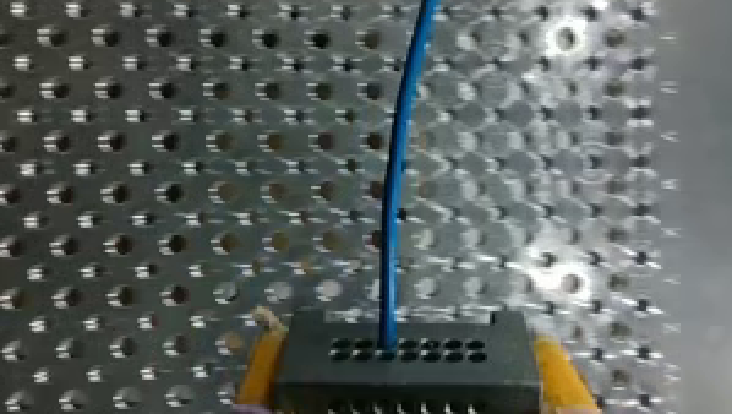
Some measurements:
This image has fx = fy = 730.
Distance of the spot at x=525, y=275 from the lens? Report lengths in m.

0.301 metres

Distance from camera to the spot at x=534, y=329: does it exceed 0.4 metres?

no

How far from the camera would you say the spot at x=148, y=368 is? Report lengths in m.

0.294 metres

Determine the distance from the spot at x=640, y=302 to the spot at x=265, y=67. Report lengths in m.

0.181 metres

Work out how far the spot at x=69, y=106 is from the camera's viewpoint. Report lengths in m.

0.291 metres

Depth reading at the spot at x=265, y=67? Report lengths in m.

0.296 metres

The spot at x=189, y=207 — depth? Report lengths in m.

0.294 metres

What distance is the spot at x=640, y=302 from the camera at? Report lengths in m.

0.304 metres

